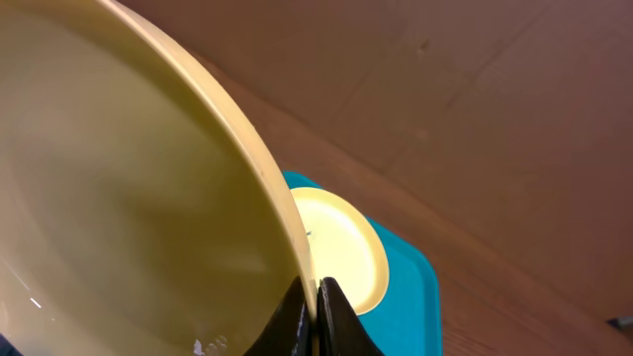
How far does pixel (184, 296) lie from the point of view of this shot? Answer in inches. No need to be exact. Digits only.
5
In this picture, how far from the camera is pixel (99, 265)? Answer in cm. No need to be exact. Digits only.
15
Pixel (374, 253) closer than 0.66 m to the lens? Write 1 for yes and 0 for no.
1
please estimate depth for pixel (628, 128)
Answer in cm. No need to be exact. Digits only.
51
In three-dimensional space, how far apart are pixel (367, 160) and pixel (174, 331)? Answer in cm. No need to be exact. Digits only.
54
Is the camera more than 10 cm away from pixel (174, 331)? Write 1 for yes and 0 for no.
1
